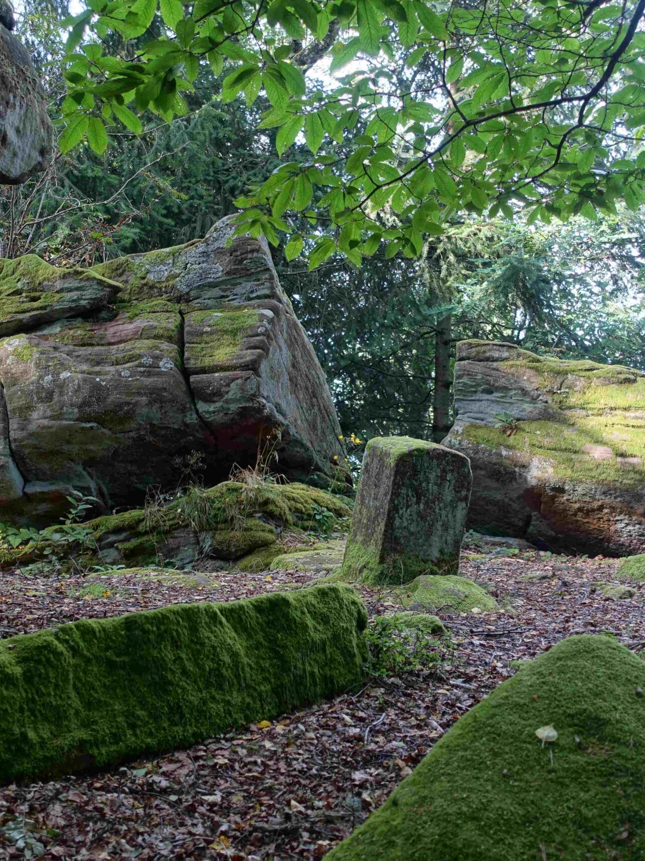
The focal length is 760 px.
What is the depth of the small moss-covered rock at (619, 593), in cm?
722.7
